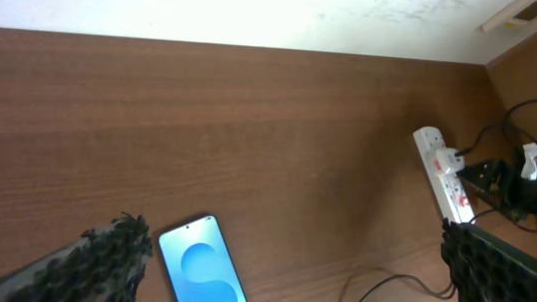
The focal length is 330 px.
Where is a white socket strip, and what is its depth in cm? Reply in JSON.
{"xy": [455, 206], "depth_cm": 62.1}
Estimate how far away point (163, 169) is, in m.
0.434
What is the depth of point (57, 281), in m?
0.065
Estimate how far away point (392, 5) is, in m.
0.590
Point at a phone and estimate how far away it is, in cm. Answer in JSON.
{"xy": [203, 275], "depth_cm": 39.5}
